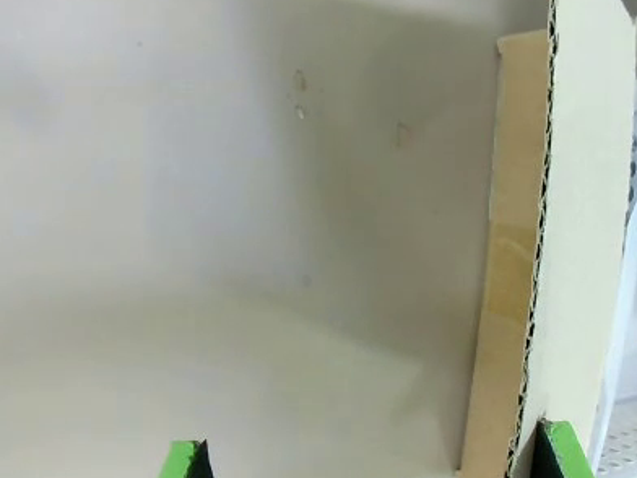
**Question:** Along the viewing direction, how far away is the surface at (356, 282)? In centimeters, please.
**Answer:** Roughly 28.9 centimeters from the viewpoint.

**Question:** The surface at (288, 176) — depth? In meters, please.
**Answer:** The surface at (288, 176) sits about 0.270 meters away.

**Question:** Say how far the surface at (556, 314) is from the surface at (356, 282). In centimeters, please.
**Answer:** approx 16.0 centimeters

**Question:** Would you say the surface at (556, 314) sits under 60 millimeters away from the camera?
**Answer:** No

